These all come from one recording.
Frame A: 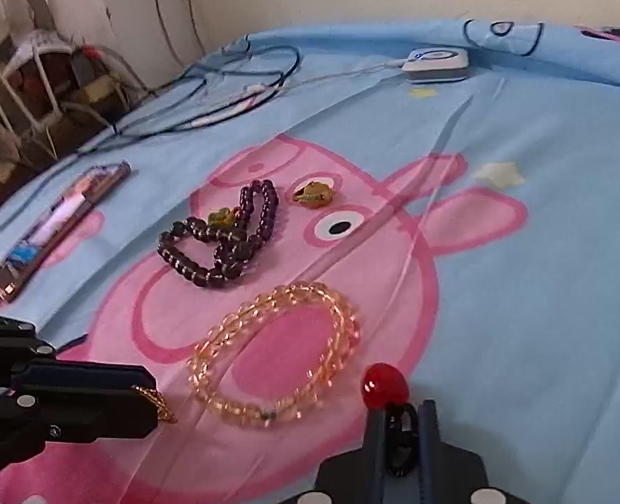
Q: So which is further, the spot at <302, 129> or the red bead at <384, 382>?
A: spot at <302, 129>
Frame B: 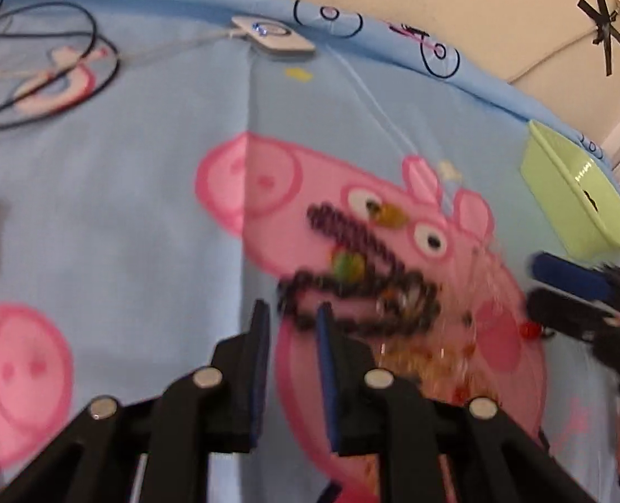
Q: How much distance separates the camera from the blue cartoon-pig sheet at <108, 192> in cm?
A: 14.8
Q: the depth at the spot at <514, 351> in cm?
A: 17.5
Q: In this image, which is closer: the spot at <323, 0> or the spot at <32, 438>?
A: spot at <32, 438>
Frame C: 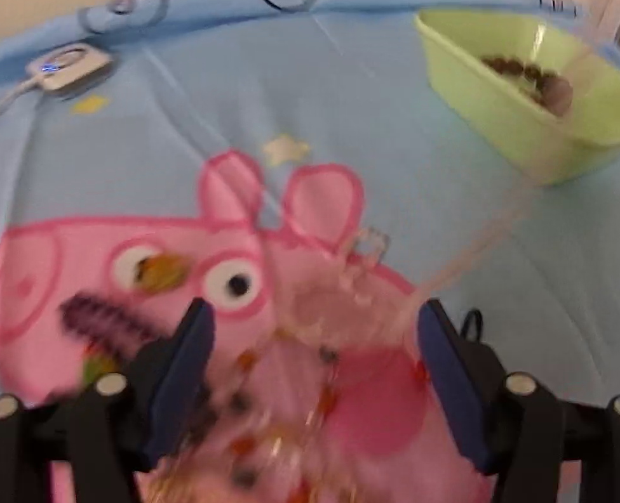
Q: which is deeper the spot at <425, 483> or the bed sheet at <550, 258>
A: bed sheet at <550, 258>
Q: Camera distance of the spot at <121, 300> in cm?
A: 15.2
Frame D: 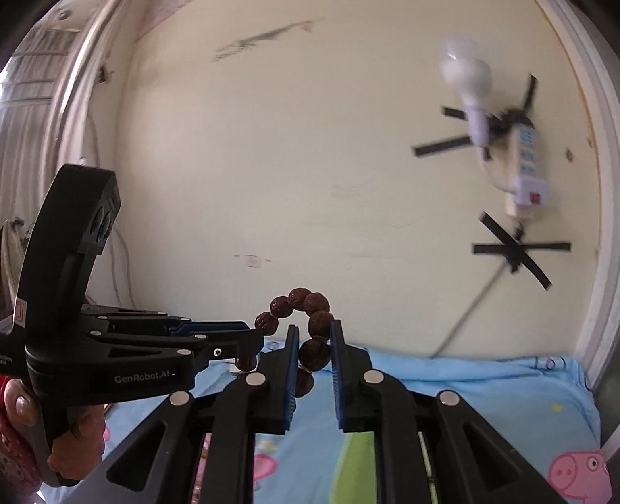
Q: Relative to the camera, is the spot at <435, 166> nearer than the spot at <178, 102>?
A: Yep
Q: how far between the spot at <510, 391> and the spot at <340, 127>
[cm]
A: 55.5
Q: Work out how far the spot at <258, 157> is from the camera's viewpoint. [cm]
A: 45.0
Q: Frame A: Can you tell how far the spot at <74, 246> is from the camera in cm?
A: 29.7
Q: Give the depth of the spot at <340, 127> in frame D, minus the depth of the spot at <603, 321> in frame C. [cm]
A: 23.4
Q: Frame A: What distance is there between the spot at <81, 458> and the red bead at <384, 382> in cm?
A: 13.2
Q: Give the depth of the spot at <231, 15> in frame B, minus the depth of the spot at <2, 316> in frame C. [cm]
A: 15.6
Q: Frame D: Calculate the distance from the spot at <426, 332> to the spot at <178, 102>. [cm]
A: 77.8
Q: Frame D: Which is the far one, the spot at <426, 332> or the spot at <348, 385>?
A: spot at <426, 332>
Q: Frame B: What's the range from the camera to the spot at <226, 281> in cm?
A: 14.5
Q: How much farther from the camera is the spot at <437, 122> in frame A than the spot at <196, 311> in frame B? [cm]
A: 14.2
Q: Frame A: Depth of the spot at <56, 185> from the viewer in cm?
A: 44.4
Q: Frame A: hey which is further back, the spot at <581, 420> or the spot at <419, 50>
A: spot at <419, 50>
